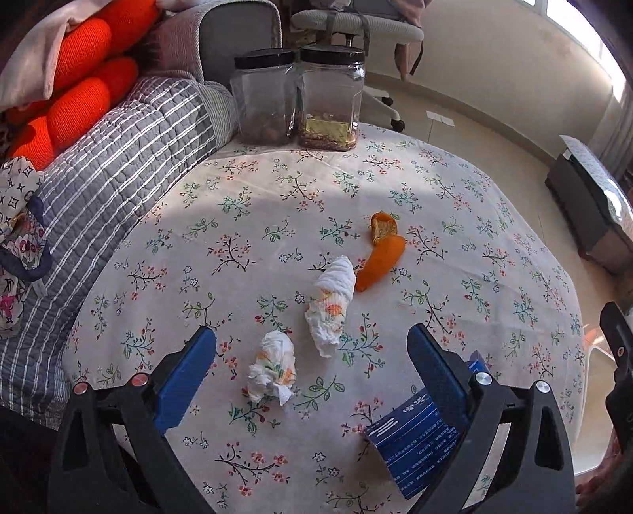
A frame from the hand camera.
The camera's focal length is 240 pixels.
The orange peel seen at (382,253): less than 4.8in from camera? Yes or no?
No.
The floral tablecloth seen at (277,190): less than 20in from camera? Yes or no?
Yes.
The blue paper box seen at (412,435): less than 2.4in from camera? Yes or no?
No.
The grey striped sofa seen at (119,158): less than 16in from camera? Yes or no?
Yes.
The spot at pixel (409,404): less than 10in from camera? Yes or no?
Yes.
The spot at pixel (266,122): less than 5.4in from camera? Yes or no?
No.
